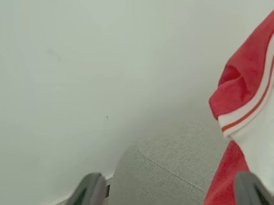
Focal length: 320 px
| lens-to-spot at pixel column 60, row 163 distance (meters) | 0.790 |
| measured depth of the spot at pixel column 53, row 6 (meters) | 0.661 |
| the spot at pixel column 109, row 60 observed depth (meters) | 0.798 |
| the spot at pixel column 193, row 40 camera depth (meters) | 0.996 |
